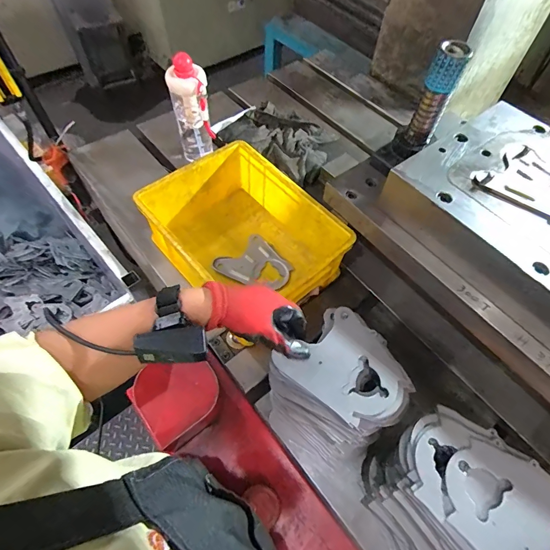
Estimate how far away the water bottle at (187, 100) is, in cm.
81.0
